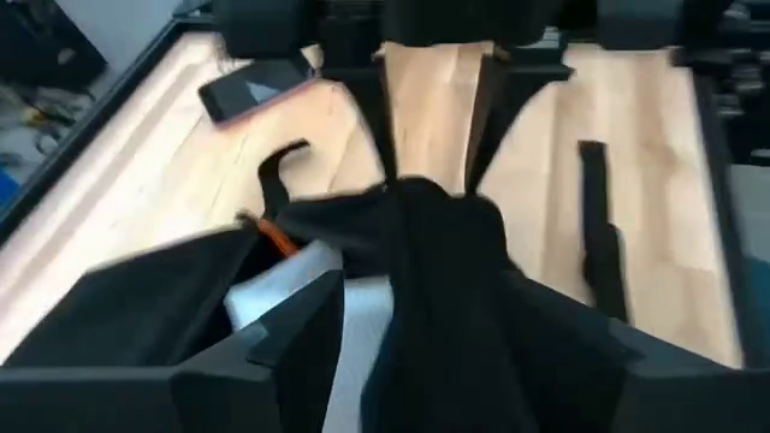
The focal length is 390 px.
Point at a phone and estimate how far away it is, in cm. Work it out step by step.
Position in the image: (268, 78)
Edge pixels: (206, 108), (306, 62)
Span in the image = sqrt((306 - 206)^2 + (108 - 62)^2) = 110 px
Actual span: about 14.6 cm
Distance from the camera = focal length * actual span / span in the image = 390 * 14.6 / 110 = 51.8 cm
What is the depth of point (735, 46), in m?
0.464
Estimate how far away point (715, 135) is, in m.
0.400
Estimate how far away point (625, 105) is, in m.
0.435
